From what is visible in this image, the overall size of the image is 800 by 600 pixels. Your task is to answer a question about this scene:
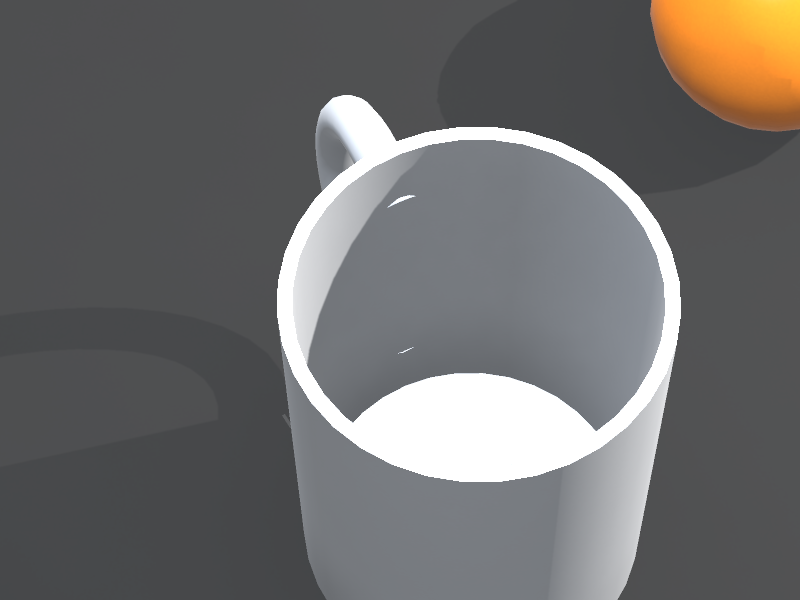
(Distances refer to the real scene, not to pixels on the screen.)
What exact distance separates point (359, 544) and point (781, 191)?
0.167 meters

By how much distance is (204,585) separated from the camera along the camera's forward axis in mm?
548

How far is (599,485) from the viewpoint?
0.462m

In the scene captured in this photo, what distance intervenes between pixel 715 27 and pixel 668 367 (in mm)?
138

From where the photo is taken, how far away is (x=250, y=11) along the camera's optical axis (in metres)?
0.624

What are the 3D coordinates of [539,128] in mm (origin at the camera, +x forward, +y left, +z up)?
(606, -35, 44)

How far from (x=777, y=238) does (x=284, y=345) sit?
0.586 ft

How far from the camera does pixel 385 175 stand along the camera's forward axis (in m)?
0.480

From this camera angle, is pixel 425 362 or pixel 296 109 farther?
pixel 296 109

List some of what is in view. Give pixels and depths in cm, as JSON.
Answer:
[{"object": "mug", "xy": [472, 364], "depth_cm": 56.5}]

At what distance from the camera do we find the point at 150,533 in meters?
0.555

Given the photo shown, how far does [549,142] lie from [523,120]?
0.131 m

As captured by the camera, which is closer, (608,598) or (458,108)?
(608,598)

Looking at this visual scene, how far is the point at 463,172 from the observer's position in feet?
1.602

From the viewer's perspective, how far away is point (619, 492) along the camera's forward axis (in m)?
0.476

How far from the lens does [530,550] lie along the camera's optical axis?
47.4 cm

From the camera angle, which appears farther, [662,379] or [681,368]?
[681,368]

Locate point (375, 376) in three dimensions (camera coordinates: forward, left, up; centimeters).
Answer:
(55.4, 0.6, -1.8)
